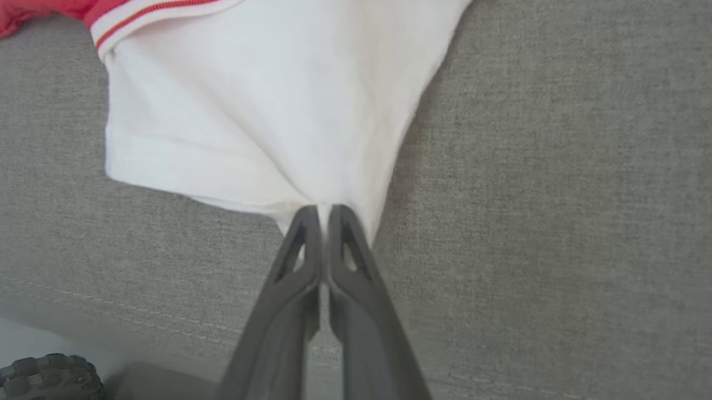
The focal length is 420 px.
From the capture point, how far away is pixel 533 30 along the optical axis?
0.400 ft

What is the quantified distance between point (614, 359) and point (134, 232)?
0.163 metres

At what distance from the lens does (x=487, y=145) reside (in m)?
0.122

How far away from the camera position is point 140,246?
158 millimetres

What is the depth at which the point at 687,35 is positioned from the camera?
0.360 feet

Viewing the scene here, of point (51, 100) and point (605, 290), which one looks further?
point (51, 100)

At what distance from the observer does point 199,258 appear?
0.149 m

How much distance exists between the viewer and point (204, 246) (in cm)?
14.9

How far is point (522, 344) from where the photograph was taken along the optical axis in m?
0.119

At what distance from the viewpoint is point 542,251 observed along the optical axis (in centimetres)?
11.8

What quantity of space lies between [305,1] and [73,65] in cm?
12.7

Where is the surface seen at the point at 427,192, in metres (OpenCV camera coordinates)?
(0.022, -0.002, 0.128)

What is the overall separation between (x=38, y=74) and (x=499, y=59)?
0.207m

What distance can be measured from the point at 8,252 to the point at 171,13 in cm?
13.5

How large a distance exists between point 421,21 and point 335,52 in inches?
1.14

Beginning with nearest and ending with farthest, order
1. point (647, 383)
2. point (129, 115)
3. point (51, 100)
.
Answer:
point (647, 383) < point (129, 115) < point (51, 100)

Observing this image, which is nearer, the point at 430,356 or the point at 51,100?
the point at 430,356

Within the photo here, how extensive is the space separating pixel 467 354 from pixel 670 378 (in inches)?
1.94

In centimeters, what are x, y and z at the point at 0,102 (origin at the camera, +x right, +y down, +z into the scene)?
(-17.8, -4.9, 19.3)

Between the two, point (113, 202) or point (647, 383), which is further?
point (113, 202)

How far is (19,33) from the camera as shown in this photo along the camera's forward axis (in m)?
0.198

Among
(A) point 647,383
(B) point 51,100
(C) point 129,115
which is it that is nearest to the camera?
(A) point 647,383

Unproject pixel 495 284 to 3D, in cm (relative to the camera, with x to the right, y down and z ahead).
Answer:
(3.9, 2.4, 12.2)
